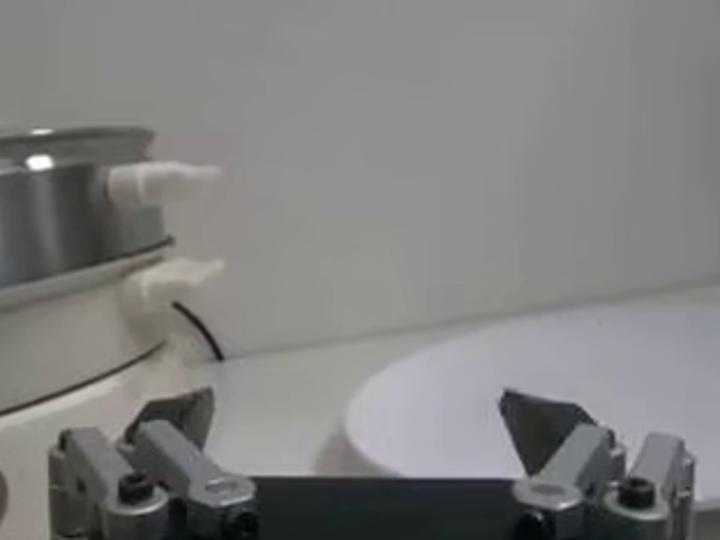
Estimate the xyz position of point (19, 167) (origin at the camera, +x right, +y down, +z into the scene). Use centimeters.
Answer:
(-16.6, -5.0, 36.2)

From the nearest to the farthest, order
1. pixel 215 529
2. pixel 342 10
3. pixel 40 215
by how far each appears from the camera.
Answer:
pixel 215 529 → pixel 40 215 → pixel 342 10

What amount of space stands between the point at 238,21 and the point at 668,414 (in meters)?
0.521

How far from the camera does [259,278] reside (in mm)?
778

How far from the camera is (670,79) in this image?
29.17 inches

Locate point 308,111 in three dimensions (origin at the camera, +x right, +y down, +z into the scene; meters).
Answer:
(-0.052, -0.156, 0.747)

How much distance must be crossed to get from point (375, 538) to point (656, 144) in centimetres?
70.0

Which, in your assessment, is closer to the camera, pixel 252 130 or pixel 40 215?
pixel 40 215

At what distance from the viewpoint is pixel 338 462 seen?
1.553ft

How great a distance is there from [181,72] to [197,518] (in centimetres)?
66.7

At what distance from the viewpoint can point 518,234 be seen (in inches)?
30.27

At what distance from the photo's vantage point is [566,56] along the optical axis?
2.418 ft

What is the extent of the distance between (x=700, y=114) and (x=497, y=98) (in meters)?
0.197

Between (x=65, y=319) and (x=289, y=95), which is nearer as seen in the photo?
(x=65, y=319)

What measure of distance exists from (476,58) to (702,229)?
11.03 inches

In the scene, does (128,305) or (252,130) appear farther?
(252,130)

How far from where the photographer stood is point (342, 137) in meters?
0.752

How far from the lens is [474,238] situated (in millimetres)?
770

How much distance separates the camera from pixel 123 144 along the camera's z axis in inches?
16.47

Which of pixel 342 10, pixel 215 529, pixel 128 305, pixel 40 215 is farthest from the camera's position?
pixel 342 10

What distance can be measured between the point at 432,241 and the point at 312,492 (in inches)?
24.78

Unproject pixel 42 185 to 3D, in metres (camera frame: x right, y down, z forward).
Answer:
(-0.158, -0.042, 0.370)

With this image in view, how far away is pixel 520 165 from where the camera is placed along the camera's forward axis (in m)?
0.756
